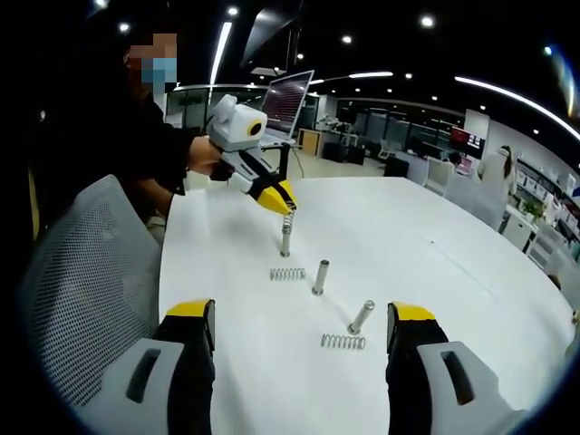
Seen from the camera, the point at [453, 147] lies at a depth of 88 inches.
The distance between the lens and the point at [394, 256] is 14 inches.
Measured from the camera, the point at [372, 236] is 16 inches away.
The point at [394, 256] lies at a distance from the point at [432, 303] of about 5 inches.
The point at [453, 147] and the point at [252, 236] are 138 inches apart.
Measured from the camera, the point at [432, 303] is 10 inches away.
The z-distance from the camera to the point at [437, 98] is 136 inches.
